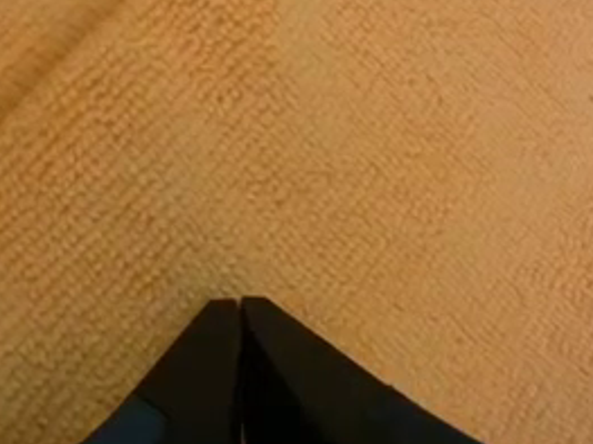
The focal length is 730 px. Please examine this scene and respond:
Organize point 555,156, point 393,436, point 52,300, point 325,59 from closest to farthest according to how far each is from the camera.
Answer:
point 393,436, point 52,300, point 325,59, point 555,156

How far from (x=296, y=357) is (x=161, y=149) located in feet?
0.12

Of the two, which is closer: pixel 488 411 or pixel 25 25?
pixel 25 25

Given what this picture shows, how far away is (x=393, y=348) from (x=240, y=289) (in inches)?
1.10

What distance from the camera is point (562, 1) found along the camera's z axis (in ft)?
0.47

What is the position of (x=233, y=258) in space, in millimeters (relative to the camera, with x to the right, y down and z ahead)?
(-10, 5, 109)

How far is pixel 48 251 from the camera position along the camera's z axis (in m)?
0.10

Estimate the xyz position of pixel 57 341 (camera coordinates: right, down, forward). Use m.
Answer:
(-0.032, 0.016, 0.094)

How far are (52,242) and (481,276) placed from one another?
72mm

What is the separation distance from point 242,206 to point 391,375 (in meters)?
0.04

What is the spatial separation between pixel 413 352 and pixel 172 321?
0.04 metres

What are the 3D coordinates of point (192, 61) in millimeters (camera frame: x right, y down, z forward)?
(-16, -24, 108)

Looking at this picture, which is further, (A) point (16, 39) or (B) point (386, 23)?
(B) point (386, 23)

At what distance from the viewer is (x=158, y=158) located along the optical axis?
0.340 ft

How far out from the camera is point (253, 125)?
0.367 feet

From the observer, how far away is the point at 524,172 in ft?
0.45

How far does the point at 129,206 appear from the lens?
3.98 inches

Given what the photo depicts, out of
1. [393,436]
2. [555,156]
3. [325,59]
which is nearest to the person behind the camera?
[393,436]

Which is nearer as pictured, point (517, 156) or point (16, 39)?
point (16, 39)

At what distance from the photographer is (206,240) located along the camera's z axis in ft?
0.35

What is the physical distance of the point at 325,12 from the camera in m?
0.12

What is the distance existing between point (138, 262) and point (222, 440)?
43mm

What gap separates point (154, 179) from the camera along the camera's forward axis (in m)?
0.10
